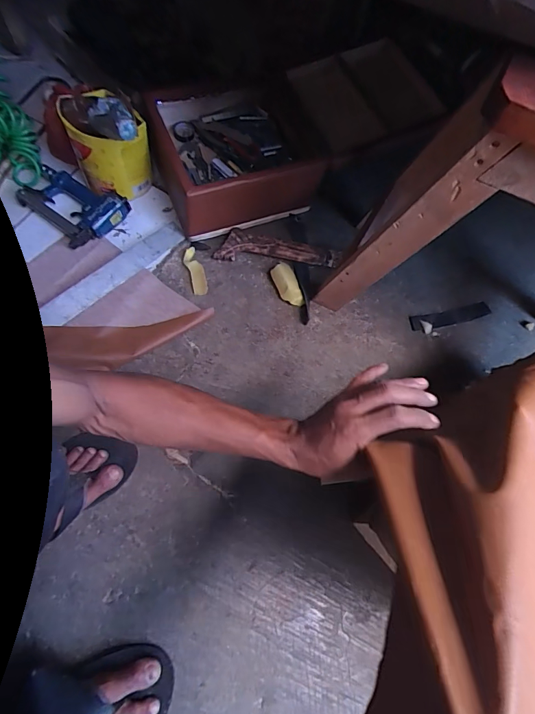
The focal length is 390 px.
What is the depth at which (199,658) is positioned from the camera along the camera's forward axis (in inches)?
22.47

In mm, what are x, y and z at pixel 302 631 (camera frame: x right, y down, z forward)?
(50, 396, 597)

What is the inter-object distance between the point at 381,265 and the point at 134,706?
682 mm

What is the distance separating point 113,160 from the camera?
0.692 metres

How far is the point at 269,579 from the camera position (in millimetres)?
612

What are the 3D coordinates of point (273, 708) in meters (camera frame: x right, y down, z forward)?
(0.007, 0.475, 0.564)

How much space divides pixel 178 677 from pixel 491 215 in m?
1.001

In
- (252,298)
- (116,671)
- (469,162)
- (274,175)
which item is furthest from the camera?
(252,298)

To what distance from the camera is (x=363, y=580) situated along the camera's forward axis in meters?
0.623

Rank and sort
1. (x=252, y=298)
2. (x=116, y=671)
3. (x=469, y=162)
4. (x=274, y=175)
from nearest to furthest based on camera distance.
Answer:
(x=469, y=162)
(x=116, y=671)
(x=274, y=175)
(x=252, y=298)

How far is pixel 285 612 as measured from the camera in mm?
601

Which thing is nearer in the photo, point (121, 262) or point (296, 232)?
point (121, 262)

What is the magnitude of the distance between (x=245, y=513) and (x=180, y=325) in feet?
1.129

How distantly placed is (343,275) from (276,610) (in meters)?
0.526

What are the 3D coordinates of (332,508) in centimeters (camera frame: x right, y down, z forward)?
(10.3, 24.0, 64.7)

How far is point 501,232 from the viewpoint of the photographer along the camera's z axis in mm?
858

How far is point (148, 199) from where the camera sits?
2.614ft

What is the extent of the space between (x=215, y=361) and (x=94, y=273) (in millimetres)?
279

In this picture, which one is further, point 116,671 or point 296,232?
point 296,232

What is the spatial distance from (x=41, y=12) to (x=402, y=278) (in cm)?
101.4

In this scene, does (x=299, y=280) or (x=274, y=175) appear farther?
(x=299, y=280)

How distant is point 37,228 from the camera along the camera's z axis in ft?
2.388

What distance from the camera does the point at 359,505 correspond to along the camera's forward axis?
2.131 feet
